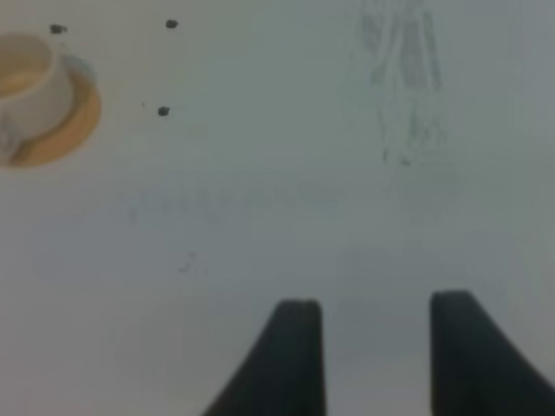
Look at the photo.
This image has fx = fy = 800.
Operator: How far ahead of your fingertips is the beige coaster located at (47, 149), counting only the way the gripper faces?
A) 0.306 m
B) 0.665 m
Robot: A
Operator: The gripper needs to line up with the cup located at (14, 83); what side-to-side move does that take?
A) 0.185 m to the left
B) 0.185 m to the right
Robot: A
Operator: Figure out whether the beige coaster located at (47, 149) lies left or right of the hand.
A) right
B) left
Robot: B
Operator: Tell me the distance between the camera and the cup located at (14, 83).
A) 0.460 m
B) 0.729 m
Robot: A
